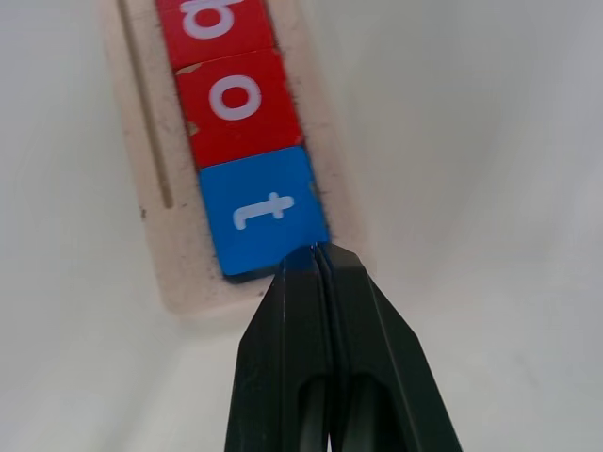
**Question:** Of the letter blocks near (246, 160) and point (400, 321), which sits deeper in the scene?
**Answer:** letter blocks near (246, 160)

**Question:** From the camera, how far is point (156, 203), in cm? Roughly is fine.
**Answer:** 10

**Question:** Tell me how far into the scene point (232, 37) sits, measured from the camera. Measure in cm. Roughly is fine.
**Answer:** 11

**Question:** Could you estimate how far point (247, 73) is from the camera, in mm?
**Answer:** 109

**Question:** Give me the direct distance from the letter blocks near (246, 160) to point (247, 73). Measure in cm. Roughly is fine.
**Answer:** 3

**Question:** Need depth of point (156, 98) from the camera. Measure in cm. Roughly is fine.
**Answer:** 11

